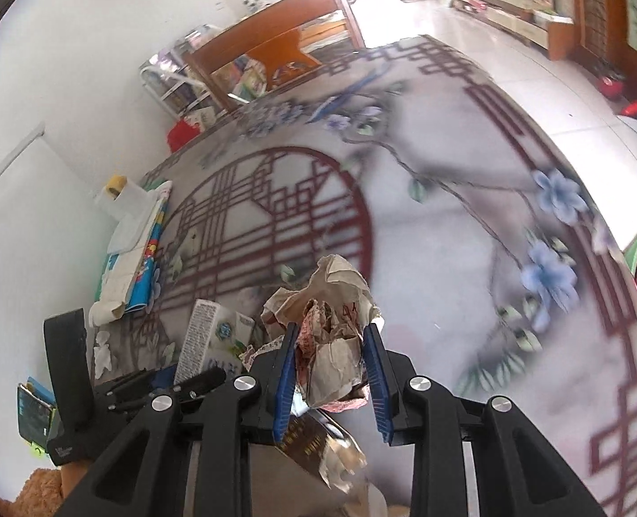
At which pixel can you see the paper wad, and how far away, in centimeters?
(330,317), 11.0 centimeters

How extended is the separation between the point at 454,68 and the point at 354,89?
0.576 feet

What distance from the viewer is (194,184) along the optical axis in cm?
49.2

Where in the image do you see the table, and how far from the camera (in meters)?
[442,254], 0.217 meters

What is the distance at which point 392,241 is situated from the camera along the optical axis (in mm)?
245

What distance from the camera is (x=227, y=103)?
23.63 inches

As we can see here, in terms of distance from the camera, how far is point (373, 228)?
0.853 feet

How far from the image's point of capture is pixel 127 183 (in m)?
0.443

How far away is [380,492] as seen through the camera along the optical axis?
149mm

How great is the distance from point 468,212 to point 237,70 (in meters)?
1.404

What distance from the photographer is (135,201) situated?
0.470 meters

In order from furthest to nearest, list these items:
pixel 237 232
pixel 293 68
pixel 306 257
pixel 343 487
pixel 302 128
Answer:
pixel 293 68 → pixel 302 128 → pixel 237 232 → pixel 306 257 → pixel 343 487

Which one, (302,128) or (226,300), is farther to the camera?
(302,128)

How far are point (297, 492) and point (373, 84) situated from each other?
549 millimetres

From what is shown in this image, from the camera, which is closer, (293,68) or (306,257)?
(306,257)

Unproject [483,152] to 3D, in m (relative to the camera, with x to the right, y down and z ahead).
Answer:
(0.175, -0.115, 0.239)

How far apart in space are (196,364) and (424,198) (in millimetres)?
262

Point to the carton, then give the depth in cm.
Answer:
(206,335), 22.0 cm

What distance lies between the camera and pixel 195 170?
521 mm

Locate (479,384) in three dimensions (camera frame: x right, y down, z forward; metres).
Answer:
(0.116, 0.091, 0.159)
